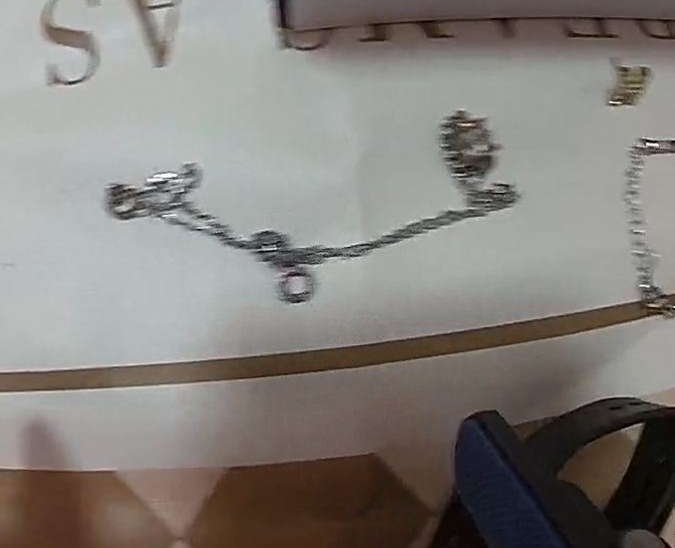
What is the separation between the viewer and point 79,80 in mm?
139

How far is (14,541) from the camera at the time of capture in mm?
129

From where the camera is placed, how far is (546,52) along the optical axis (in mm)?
151

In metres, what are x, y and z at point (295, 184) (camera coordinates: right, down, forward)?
(-0.010, -0.021, 0.142)

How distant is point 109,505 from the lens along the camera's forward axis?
0.132m

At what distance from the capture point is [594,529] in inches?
3.16

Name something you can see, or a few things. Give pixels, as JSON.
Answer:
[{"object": "black band", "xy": [625, 452]}, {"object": "thin silver chain", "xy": [290, 252]}]

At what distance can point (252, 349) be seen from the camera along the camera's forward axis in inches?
5.45

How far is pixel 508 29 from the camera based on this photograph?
0.150 metres

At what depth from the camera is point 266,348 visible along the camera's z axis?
0.455 ft

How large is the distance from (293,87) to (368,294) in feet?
0.172

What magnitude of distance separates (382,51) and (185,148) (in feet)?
0.179

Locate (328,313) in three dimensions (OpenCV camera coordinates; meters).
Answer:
(-0.002, 0.009, 0.141)

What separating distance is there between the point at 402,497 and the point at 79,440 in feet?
0.254

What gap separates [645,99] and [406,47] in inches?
2.78
